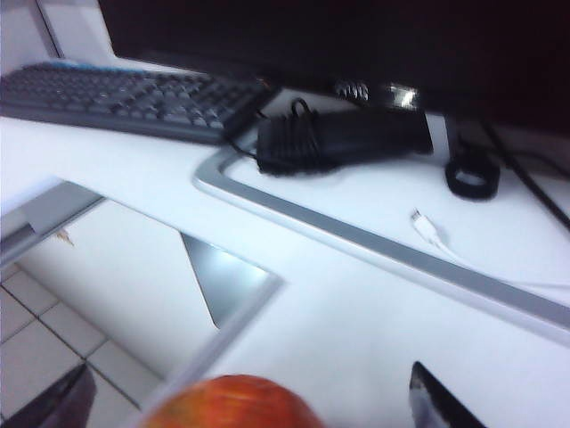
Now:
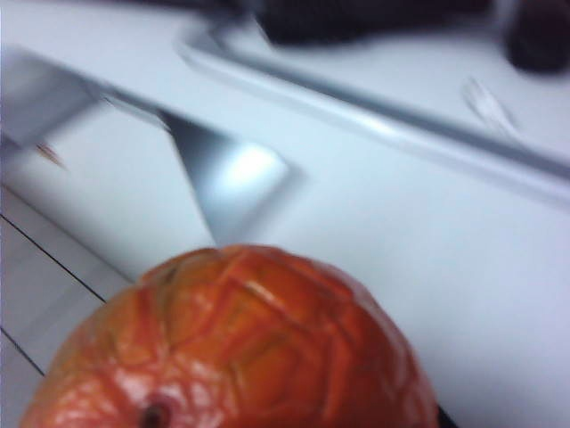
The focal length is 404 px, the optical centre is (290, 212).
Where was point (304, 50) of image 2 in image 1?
[291, 178]
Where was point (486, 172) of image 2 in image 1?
[426, 282]
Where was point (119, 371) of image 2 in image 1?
out of view
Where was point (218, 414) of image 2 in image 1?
out of view
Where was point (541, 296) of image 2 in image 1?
[460, 383]
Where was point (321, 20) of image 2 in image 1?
[302, 158]
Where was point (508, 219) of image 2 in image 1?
[440, 321]
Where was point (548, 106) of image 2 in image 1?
[476, 225]
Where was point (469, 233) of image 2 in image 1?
[410, 333]
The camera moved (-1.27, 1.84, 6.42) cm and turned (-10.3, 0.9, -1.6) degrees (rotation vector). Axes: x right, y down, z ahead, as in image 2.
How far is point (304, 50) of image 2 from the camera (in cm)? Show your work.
Match in image 1: (291, 178)
Lens distortion: small
With the camera's turn undone = (291, 178) rotated by (10.3, -0.9, 1.6) degrees = (287, 103)
Shift in y = 103 - 50 = 53 px
Pixels from centre = 103 - 212 = -109 px
Depth = (focal length × move down - pixels from centre × move ahead) / shift = (404 × 1.84 - (-109) × 6.42) / 53 = (743.36 - (-699.78)) / 53 = 1443.14 / 53 = 27.2 cm
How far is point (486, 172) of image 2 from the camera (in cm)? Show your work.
Match in image 1: (426, 282)
Lens distortion: small
With the camera's turn undone = (426, 282) rotated by (10.3, -0.9, 1.6) degrees = (416, 212)
Shift in x = 416 - 486 = -70 px
Pixels from centre = 416 - 290 = 126 px
Depth = (focal length × move right - pixels from centre × move ahead) / shift = (404 × (-1.27) - 126 × 6.42) / (-70) = (-513.08 - 808.92) / (-70) = -1322 / (-70) = 18.9 cm
